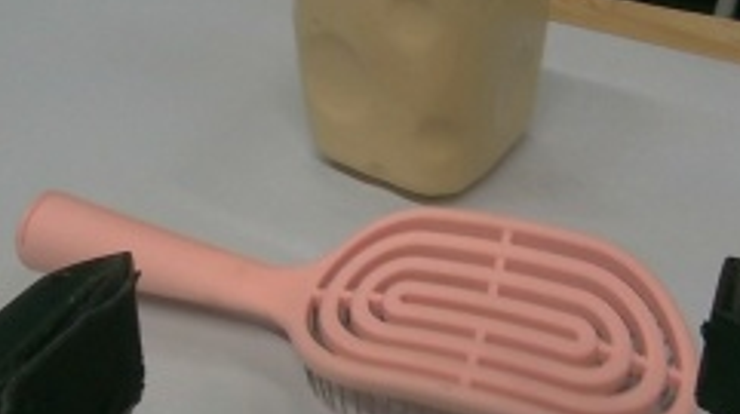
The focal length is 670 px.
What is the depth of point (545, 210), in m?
0.271
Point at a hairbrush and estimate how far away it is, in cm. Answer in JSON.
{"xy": [440, 317], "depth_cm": 19.2}
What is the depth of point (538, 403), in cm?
16.8
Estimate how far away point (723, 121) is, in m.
0.308
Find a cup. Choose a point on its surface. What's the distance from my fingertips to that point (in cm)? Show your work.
Where the fingertips would meet: pixel (404, 305), depth ≈ 11.2 cm
Cup: pixel (416, 32), depth ≈ 22.3 cm
Ahead = object depth - fingertip depth = 22.3 - 11.2 = 11.1 cm
Right of the fingertips ≈ 1.3 cm
Down from the fingertips ≈ -8.3 cm
Straight-line distance = √(ahead² + right² + down²) = √(11.1² + 1.3² + (-8.3)²) = 13.9 cm
